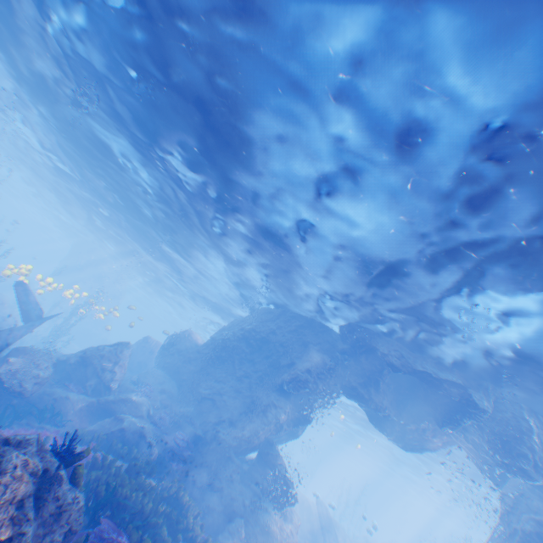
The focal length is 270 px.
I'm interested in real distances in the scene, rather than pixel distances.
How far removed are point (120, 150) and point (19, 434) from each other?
14848 mm

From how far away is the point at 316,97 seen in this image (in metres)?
7.13

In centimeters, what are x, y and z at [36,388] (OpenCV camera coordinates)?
(-1032, 513, 1195)

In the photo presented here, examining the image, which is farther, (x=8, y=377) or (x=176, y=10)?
(x=8, y=377)

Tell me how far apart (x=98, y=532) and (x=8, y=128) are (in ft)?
103

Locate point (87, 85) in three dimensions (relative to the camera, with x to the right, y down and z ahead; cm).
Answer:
(-834, -845, 1232)

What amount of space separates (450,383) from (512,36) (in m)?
12.5

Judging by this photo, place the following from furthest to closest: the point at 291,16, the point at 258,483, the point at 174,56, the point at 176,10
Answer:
the point at 258,483 → the point at 174,56 → the point at 176,10 → the point at 291,16

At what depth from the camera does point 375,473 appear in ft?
226

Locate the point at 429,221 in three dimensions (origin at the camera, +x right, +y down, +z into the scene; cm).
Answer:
(466, -149, 800)

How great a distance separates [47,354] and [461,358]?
20128 millimetres

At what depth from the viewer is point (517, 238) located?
7.02m

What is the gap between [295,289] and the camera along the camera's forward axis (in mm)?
16172

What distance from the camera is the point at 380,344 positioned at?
556 inches

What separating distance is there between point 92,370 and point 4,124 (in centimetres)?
2319

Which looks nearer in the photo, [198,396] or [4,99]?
[198,396]

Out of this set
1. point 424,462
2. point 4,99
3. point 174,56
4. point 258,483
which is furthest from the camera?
point 424,462

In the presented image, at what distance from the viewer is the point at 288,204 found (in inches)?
428

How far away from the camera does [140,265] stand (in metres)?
35.8

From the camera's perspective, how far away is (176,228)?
19.4 metres

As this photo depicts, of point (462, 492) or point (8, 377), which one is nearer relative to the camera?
point (8, 377)

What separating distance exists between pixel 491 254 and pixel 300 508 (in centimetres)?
2750

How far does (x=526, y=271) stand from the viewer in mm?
7523
